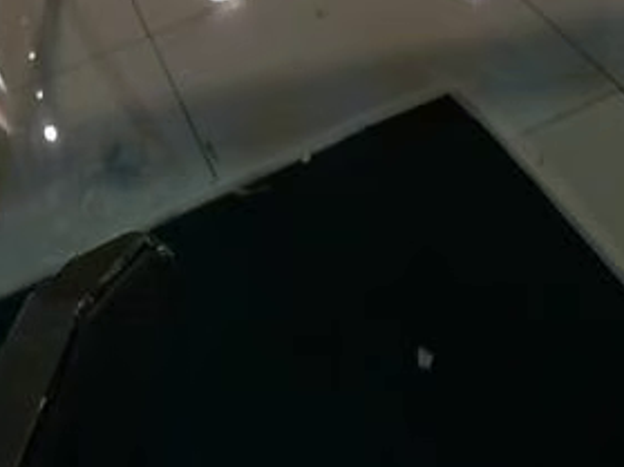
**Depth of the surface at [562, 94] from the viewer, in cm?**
119.0 cm

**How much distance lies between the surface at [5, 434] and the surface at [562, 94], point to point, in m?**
1.190 m

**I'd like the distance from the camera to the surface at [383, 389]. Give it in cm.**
97.3 cm

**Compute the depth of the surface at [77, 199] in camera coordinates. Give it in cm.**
125.2 cm

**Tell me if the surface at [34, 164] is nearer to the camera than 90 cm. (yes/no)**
No

